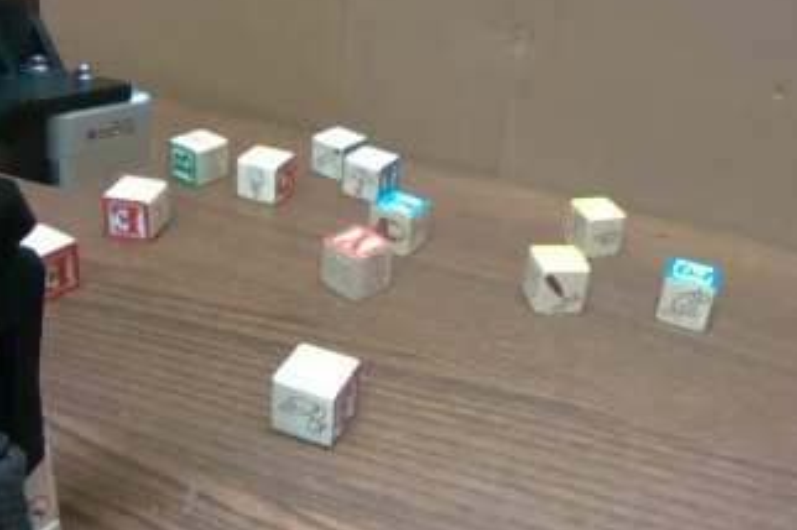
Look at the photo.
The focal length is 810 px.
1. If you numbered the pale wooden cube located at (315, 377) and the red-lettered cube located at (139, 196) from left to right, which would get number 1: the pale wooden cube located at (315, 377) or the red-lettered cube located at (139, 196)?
The red-lettered cube
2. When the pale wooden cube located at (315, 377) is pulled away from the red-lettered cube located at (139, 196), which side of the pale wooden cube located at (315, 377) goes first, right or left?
Right
